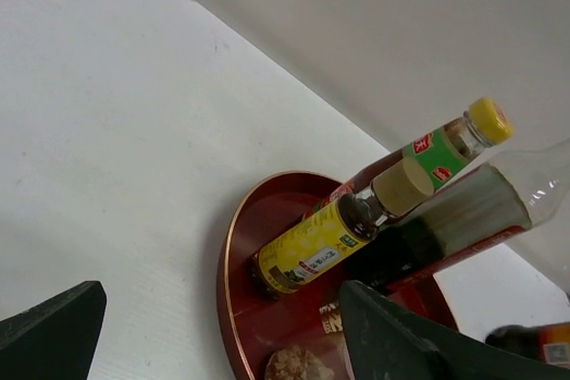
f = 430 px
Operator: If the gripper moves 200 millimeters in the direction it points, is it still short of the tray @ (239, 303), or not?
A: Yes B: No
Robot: B
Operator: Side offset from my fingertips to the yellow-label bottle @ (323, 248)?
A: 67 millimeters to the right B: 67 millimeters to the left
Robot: A
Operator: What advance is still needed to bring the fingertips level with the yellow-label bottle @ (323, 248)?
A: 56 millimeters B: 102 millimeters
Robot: B
